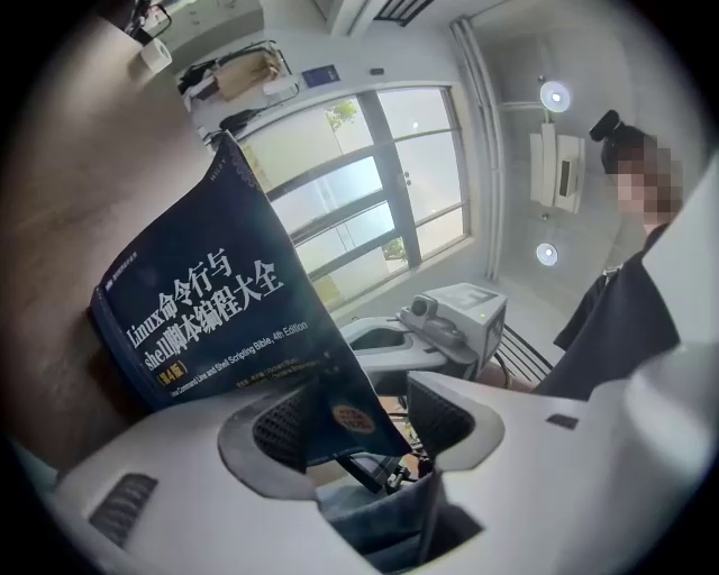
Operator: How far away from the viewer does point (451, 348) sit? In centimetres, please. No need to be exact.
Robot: Somewhere near 14 centimetres.
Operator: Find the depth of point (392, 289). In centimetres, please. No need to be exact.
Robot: Roughly 364 centimetres from the viewpoint.
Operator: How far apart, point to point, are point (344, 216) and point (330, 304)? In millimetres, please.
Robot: Roughly 1890 millimetres in a straight line.
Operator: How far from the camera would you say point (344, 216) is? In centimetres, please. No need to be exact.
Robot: The camera is 279 centimetres from point (344, 216).
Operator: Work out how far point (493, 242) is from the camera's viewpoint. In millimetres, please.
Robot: Roughly 3679 millimetres.
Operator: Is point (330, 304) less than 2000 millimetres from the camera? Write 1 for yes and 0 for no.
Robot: 0
